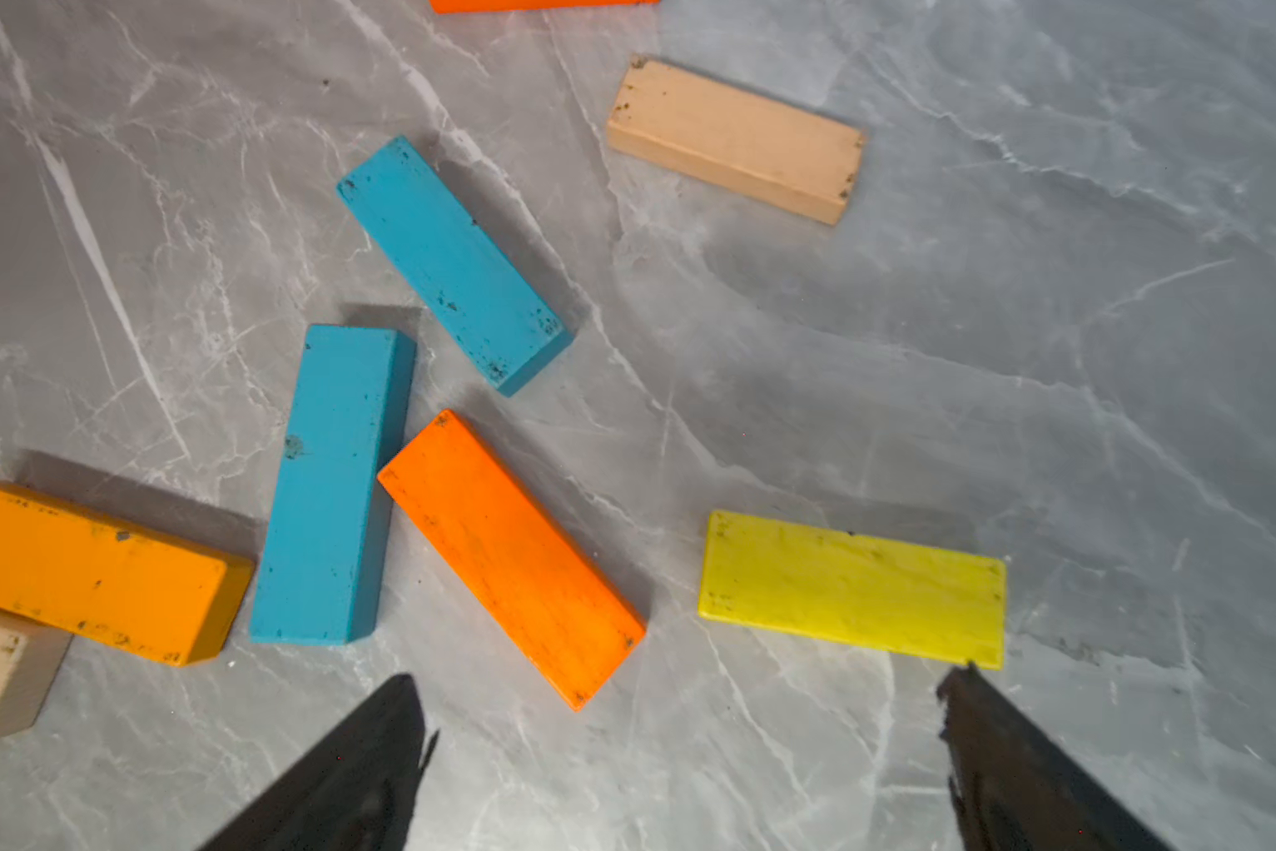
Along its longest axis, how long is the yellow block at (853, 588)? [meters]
0.090

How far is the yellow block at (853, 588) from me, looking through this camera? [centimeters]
16.6

